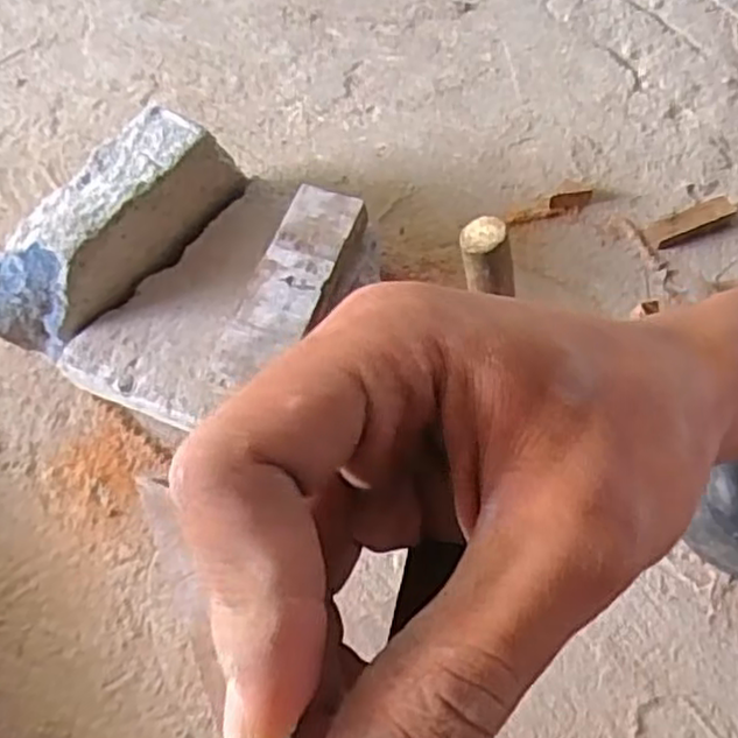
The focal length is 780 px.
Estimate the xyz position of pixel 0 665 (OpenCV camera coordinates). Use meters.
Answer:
(-0.242, 0.196, 0.593)

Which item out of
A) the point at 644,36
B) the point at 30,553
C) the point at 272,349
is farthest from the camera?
the point at 644,36

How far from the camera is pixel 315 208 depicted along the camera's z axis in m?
0.59

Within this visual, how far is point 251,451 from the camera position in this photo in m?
0.13

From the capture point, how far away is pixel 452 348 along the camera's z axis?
0.14 m

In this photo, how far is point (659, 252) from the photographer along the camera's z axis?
0.65m

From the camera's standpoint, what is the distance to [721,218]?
644mm

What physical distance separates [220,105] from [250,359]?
12.68 inches

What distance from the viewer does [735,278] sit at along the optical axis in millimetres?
641

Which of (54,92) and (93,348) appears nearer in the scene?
(93,348)

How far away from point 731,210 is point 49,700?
2.099 ft

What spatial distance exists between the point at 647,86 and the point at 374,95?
269mm

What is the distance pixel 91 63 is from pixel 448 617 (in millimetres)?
776

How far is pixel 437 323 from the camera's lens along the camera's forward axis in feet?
0.47

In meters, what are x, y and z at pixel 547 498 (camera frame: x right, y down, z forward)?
(0.031, 0.022, 0.133)

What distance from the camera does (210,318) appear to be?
596 mm

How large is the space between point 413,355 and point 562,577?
1.77 inches

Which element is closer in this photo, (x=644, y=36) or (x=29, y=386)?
(x=29, y=386)

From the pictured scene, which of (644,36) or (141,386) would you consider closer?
(141,386)

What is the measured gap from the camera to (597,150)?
69.2 cm

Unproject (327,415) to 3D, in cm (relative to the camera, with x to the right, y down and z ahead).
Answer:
(-0.6, 0.7, 13.4)

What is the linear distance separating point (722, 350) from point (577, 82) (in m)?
0.63

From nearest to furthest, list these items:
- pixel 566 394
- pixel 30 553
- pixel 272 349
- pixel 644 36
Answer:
pixel 566 394
pixel 272 349
pixel 30 553
pixel 644 36
